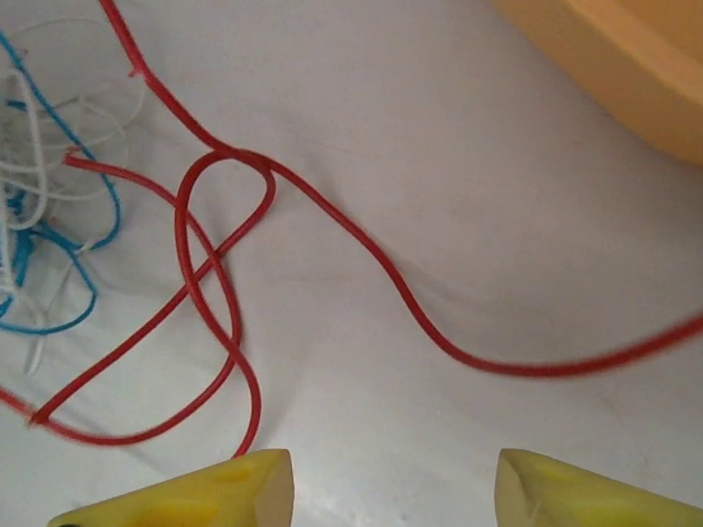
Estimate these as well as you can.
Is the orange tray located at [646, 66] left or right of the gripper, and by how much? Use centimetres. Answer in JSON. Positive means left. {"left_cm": -4}
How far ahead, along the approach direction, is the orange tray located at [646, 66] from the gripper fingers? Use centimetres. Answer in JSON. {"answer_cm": 3}
